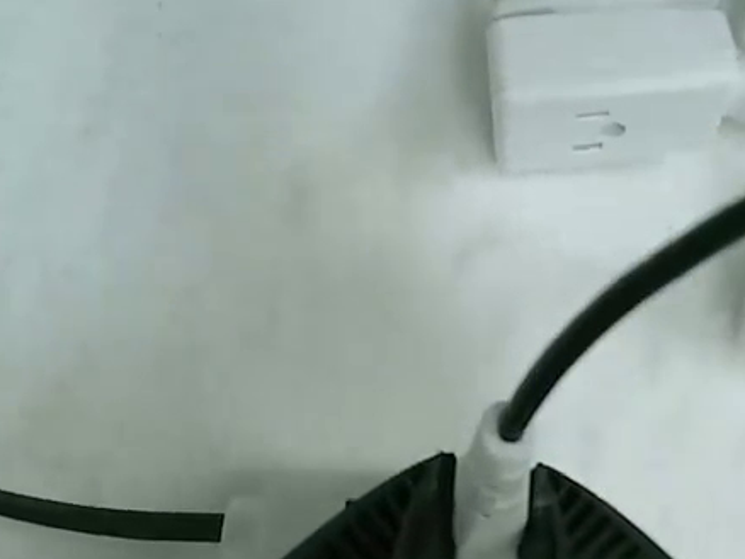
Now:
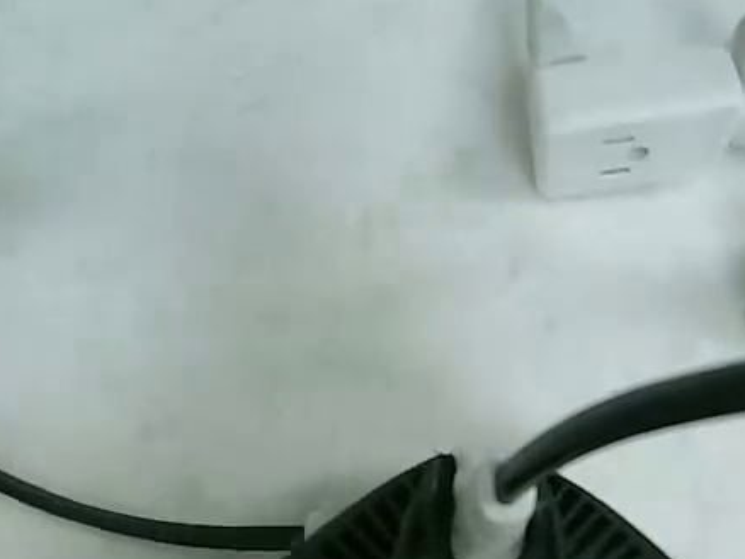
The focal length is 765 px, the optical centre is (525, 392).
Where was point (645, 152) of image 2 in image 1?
[621, 128]
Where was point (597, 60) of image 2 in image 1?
[572, 15]
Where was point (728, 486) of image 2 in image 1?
[690, 517]
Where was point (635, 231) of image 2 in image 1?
[607, 217]
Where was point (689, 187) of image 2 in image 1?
[673, 167]
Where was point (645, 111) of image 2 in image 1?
[623, 82]
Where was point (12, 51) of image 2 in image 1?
out of view
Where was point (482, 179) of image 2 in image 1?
[434, 144]
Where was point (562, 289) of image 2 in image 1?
[519, 281]
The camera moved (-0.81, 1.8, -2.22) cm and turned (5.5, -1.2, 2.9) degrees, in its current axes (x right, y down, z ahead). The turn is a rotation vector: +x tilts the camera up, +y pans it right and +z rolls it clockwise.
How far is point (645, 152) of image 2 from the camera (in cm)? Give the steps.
In image 1: (621, 128)
Lens distortion: small
Corrected for the turn = (621, 128) rotated by (-5.5, 1.2, -2.9) degrees = (623, 202)
Disparity in y = 202 - 152 = 50 px
Pixels from centre = 202 - 392 = -190 px
Depth = (focal length * move down - pixels from centre * move ahead) / disparity = (765 * 1.8 - (-190) * (-2.22)) / 50 = (1377 - 421.8) / 50 = 955.2 / 50 = 19.1 cm
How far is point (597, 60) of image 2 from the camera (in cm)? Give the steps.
In image 1: (572, 15)
Lens distortion: small
Corrected for the turn = (572, 15) rotated by (-5.5, 1.2, -2.9) degrees = (569, 100)
Disparity in y = 100 - 60 = 40 px
Pixels from centre = 100 - 392 = -292 px
Depth = (focal length * move down - pixels from centre * move ahead) / disparity = (765 * 1.8 - (-292) * (-2.22)) / 40 = (1377 - 648.24) / 40 = 728.76 / 40 = 18.2 cm
